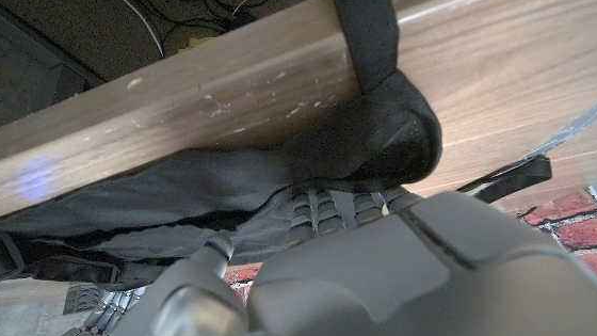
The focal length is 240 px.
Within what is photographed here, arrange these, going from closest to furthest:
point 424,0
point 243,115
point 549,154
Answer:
point 424,0 → point 243,115 → point 549,154

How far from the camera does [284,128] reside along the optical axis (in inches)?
4.68

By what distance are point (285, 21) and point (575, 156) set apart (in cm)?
32.5

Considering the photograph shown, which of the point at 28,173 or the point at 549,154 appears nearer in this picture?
the point at 28,173

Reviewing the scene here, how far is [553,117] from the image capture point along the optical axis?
161mm

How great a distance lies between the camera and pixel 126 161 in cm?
12.9

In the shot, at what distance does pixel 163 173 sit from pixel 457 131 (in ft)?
0.59

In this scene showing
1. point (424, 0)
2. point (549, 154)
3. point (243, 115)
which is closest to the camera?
point (424, 0)

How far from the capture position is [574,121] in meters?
0.17

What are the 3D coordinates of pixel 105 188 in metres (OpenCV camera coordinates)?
(-0.111, 0.011, 0.135)

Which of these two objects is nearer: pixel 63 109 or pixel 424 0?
pixel 424 0

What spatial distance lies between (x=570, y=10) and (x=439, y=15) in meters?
0.05

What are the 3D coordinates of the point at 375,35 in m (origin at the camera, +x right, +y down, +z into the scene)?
(0.028, -0.043, 0.085)

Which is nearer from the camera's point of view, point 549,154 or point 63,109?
point 63,109

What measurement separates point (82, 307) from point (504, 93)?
2.728 ft

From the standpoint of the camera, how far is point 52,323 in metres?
0.85

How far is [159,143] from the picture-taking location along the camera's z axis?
4.72 inches

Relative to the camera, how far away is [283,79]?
9.6 cm

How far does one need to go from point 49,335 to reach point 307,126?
1280 mm

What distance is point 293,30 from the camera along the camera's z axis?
9.0cm

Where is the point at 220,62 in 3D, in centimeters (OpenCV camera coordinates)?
(-3.1, -3.9, 9.5)

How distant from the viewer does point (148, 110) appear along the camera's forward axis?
101 mm

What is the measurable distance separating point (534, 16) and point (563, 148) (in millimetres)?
204
